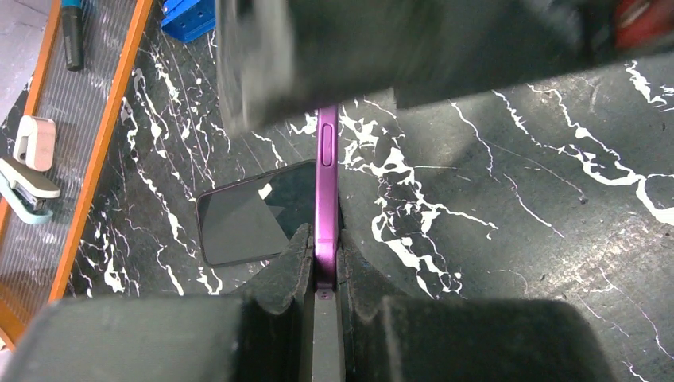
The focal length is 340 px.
Question: Estimate the camera's range to point (240,118).
Answer: ~3.3 inches

Question: Which one's further back, point (403,212) or point (58,173)?
Answer: point (58,173)

Question: how far is point (99,196) from point (563,107) in real life
Answer: ~19.4 inches

Question: Point (621,231) or point (125,68), which one's closer?
Answer: point (621,231)

Question: What's the depth to point (563,107)?
Answer: ~8.8 inches

Question: What distance separates point (99,196) from the camera?
Answer: ~16.8 inches

